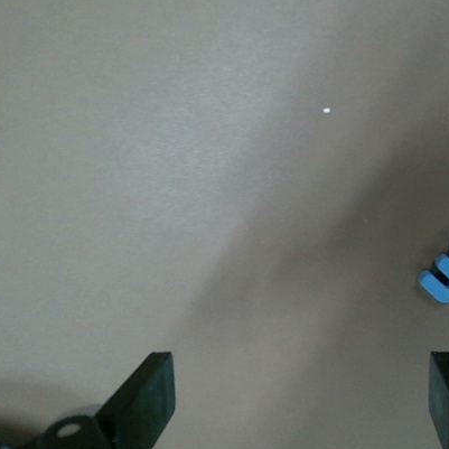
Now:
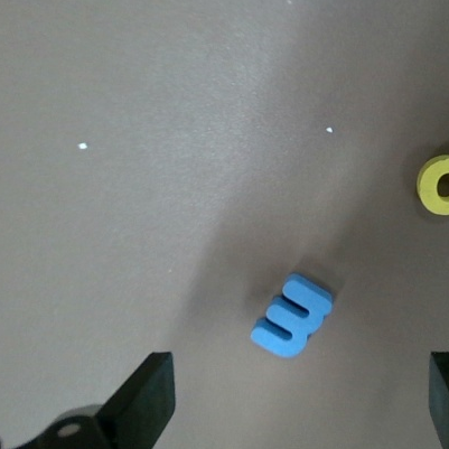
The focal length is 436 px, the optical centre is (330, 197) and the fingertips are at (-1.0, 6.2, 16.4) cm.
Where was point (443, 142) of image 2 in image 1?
out of view
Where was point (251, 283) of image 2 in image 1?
[424, 239]
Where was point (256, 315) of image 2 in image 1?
[424, 266]
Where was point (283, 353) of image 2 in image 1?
[442, 298]
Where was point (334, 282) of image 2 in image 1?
out of view
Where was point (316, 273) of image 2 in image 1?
out of view
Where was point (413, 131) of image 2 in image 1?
out of view
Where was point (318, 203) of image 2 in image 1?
out of view
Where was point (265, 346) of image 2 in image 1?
[430, 291]
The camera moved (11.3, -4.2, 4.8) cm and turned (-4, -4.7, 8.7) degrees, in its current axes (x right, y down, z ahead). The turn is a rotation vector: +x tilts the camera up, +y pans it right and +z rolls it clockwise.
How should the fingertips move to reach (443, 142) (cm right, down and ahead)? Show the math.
Match in image 1: out of view, so can't triangulate
Depth by eye ≈ 18.3 cm
Right of the camera = (x − centre x) × depth / focal length = (443 − 330) × 18.3 / 436 = 4.7 cm
Down from the camera = (y − centre y) × depth / focal length = (142 − 197) × 18.3 / 436 = -2.3 cm
From the fingertips = (right, down, depth) − fingertips = (4.7, -2.3, 18.3) − (-1.0, 6.2, 16.4) = (5.7, -8.5, 1.9) cm
Between the fingers? no
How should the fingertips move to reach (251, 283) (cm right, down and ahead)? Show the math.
Match in image 1: (424, 239)
Lens distortion: small
Without the rotation = (424, 239) rotated by (4, 4.7, -8.7) degrees = (465, 191)
Shift in x = 465 − 251 = 214 px
Pixels from centre = 465 − 330 = 135 px
Depth = (focal length × move right − pixels from centre × move ahead) / shift = (436 × 11.3 − 135 × 4.8) / 214 = (4926.8 − 648) / 214 = 4278.8 / 214 = 20.0 cm
Right of the camera = (x − centre x) × depth / focal length = (251 − 330) × 20.0 / 436 = -3.6 cm
Down from the camera = (y − centre y) × depth / focal length = (283 − 197) × 20.0 / 436 = 3.9 cm
From the fingertips = (right, down, depth) − fingertips = (-3.6, 3.9, 20.0) − (-1.0, 6.2, 16.4) = (-2.6, -2.3, 3.6) cm
Between the fingers? no
